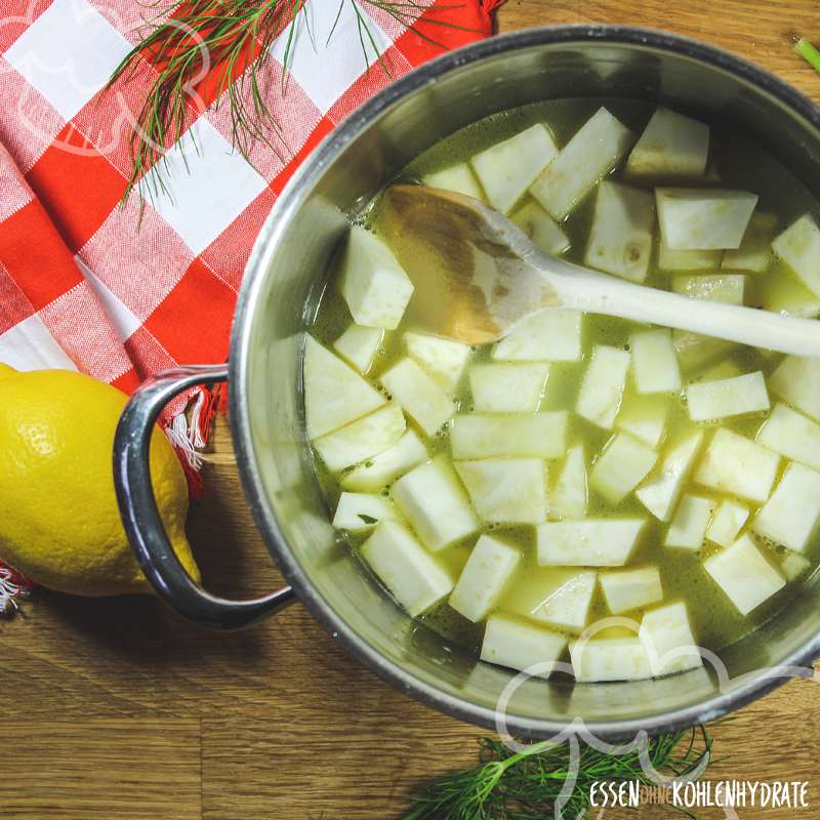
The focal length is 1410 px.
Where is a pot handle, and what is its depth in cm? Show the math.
Location: (149, 515)
Opposite edges: (136, 390), (206, 625)
Apparent size = sqrt((206 - 136)**2 + (625 - 390)**2) = 245 px
Real size ~ 7.4 cm
Depth = focal length * real size / apparent size = 1410 * 7.4 / 245 = 42.6 cm
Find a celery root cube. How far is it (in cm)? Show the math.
Location: (508, 435)
Opposite edges: (450, 437), (566, 434)
Apparent size = sqrt((566 - 450)**2 + (437 - 434)**2) = 116 px
Real size ~ 4.0 cm
Depth = focal length * real size / apparent size = 1410 * 4.0 / 116 = 48.6 cm
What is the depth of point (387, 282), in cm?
48.5
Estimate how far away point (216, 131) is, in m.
0.51
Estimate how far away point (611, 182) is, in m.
0.49
